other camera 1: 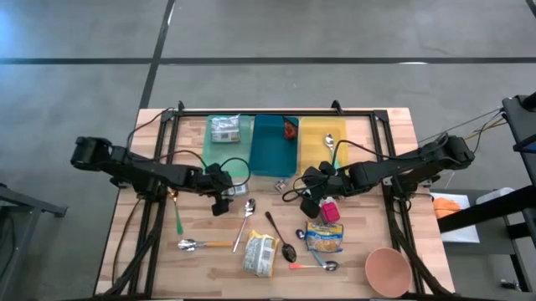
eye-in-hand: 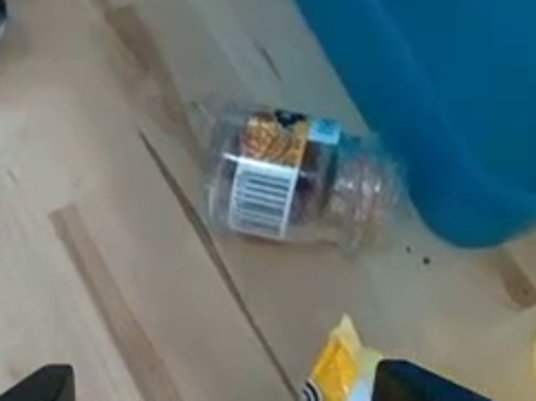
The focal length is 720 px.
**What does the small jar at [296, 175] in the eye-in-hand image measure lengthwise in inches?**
In the real world, the longest dimension of the small jar at [296, 175] in the eye-in-hand image is about 2.3 in.

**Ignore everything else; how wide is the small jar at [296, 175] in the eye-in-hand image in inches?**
The real width of the small jar at [296, 175] in the eye-in-hand image is roughly 1.5 in.

